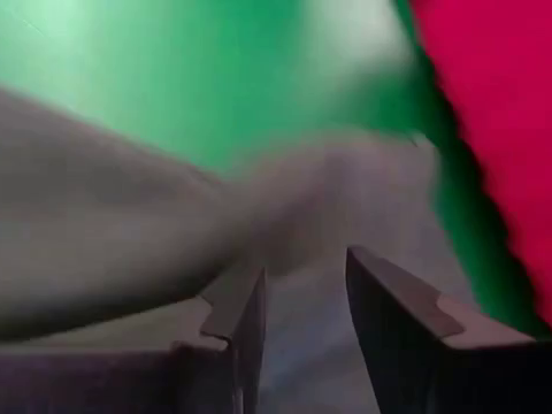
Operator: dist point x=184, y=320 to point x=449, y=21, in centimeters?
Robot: 21.3 centimeters
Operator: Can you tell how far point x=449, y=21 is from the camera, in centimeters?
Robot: 20.2 centimeters
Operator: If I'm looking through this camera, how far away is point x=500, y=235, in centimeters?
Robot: 21.4 centimeters
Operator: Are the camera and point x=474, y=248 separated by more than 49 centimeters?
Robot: no
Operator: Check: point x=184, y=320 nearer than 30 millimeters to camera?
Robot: no
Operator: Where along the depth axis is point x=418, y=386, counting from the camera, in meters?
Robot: 0.066 meters
